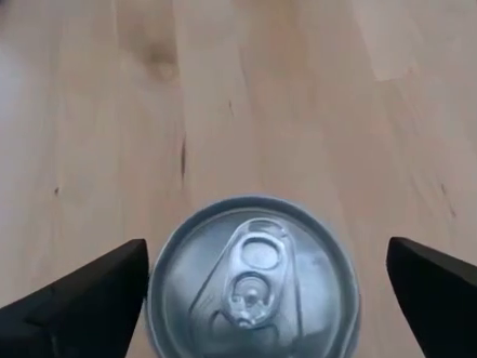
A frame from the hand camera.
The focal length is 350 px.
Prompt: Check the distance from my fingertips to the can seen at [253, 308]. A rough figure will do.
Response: The can seen at [253, 308] is 2 centimetres away.

